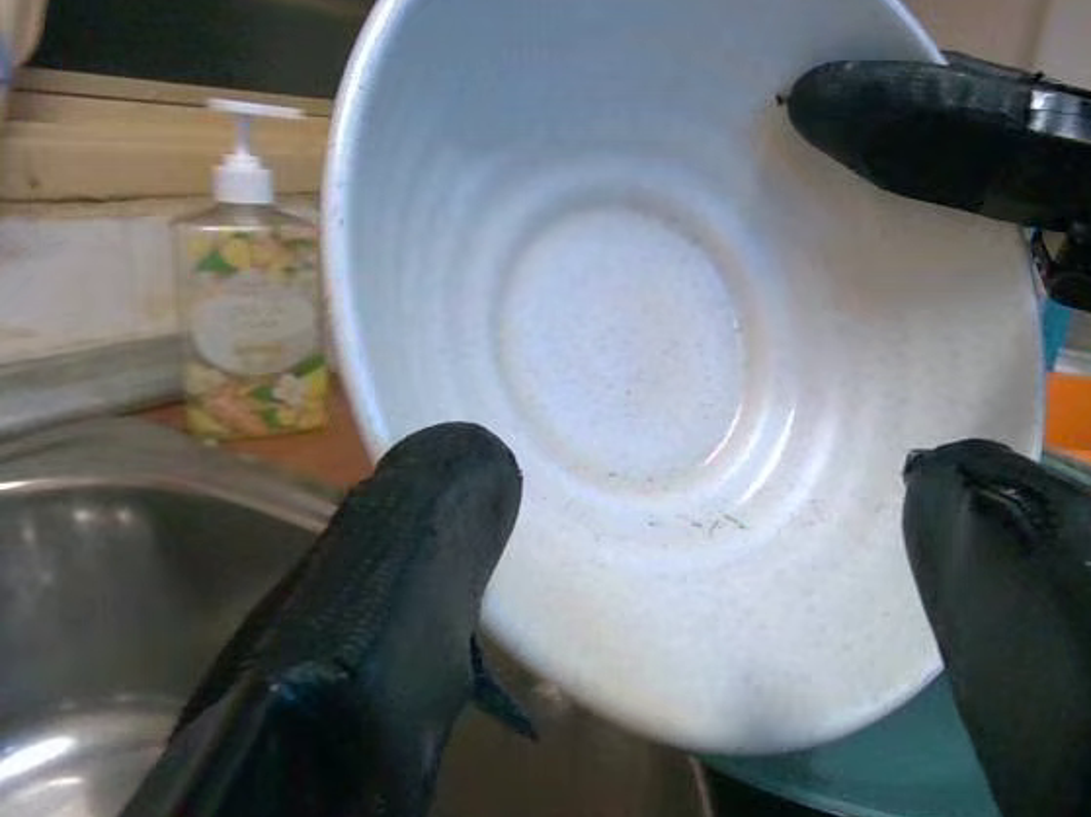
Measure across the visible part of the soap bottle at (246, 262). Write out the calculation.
Actual span ≈ 17.9 cm
Edge pixels: (234, 101), (259, 433)
Span in pixels = √((259 − 234)² + (433 − 101)²) = 333 px
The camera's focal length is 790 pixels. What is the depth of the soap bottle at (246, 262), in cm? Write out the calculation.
Distance from the camera = focal length × actual span ÷ span in pixels = 790 × 17.9 ÷ 333 = 42.5 cm
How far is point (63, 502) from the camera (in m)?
0.37
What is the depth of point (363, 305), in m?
0.13
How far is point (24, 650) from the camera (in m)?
0.37
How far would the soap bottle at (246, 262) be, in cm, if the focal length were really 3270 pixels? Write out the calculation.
Distance from the camera = focal length × actual span ÷ span in pixels = 3270 × 17.9 ÷ 333 = 175.8 cm
